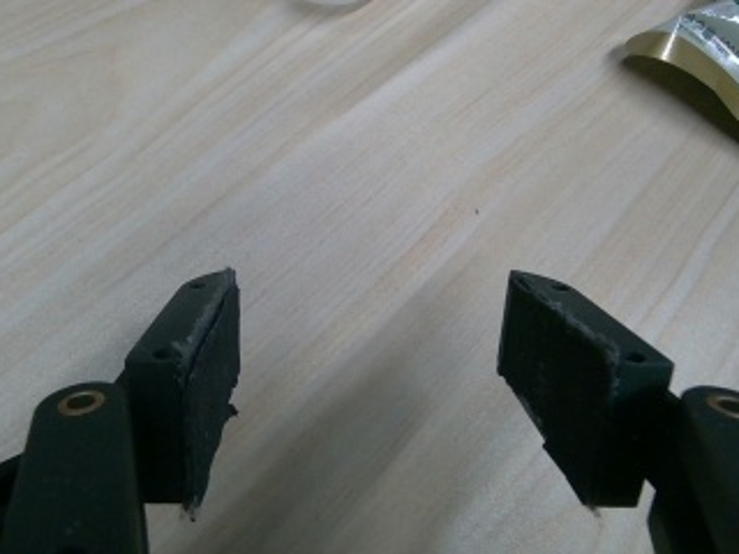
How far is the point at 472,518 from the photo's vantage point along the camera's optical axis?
0.120m

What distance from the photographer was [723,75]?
16.9 cm

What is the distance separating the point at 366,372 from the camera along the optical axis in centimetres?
12.8

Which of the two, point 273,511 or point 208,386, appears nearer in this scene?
point 208,386

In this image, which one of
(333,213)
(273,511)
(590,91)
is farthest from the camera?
(590,91)

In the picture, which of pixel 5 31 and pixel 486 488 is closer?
pixel 486 488

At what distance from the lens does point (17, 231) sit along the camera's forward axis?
124 mm

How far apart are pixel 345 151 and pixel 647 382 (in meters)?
0.106

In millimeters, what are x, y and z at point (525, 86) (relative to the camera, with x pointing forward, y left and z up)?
(172, -52, 64)

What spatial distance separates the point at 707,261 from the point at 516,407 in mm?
79

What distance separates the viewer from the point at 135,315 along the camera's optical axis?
4.82 inches

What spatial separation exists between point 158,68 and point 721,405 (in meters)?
0.160

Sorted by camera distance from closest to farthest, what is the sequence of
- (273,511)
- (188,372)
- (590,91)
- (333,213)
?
(188,372)
(273,511)
(333,213)
(590,91)

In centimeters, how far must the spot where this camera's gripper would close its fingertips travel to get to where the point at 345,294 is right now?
2.2

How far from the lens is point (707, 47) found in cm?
16.9

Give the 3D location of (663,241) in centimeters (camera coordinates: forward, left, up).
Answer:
(15.9, -8.9, 1.1)

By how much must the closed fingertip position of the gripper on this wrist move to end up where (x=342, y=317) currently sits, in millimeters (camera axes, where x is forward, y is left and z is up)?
(18, 7, -3)

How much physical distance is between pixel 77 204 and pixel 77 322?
3.3 cm

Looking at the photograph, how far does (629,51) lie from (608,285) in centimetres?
8.5

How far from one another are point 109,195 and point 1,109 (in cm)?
4.3

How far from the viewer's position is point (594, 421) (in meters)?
0.074

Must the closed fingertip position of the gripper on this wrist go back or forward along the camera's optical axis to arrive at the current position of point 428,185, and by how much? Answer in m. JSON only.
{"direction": "forward", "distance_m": 0.038}

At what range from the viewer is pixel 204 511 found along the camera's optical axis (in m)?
0.110

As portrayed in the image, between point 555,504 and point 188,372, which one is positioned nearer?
point 188,372

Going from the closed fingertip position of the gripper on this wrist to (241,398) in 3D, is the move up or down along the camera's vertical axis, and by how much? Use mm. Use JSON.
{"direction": "down", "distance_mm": 22}

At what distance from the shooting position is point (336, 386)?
126mm

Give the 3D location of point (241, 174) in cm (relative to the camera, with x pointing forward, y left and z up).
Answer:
(14.2, 3.7, 3.0)
